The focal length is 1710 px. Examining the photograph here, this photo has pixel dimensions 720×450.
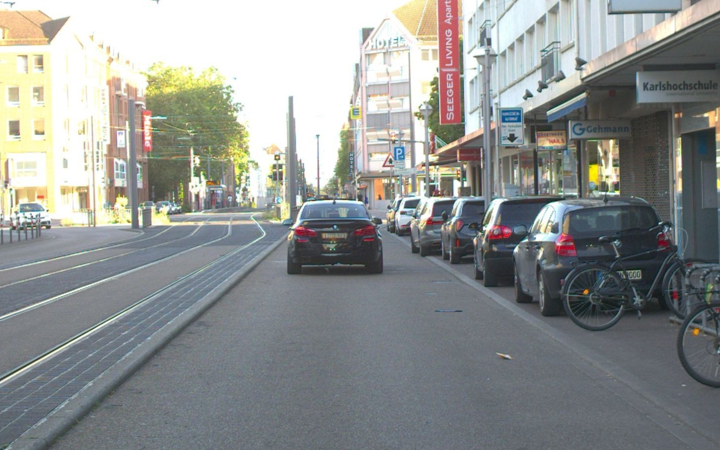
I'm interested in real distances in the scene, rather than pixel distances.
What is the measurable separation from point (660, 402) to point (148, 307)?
11.9m

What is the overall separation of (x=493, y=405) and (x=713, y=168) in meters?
19.7

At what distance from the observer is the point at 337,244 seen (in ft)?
106

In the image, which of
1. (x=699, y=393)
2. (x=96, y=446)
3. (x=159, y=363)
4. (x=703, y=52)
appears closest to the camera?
(x=96, y=446)

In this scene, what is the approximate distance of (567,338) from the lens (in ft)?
60.8

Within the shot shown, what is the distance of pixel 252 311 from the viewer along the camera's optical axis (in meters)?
23.3

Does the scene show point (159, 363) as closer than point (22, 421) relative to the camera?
No

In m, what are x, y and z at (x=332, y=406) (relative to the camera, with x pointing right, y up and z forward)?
(-0.20, -1.34, 12.63)

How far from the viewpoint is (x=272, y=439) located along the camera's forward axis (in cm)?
1099

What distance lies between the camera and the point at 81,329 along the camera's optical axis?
19656 mm

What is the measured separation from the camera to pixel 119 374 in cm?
1429

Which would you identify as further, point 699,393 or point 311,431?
point 699,393

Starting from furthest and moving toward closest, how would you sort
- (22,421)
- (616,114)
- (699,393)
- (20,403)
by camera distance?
(616,114) > (699,393) > (20,403) > (22,421)

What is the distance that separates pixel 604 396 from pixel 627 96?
19986 millimetres

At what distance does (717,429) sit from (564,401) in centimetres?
190

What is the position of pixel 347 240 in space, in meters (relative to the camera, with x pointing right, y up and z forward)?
(-0.23, -0.30, 32.19)

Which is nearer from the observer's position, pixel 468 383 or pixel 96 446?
pixel 96 446

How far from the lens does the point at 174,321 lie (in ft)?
65.9

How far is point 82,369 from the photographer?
584 inches

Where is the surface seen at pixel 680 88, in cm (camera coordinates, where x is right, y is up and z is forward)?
(516, 218, 2750)

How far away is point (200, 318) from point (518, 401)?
8.52m

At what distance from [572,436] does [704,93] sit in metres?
17.3

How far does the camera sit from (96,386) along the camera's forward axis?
43.7 feet
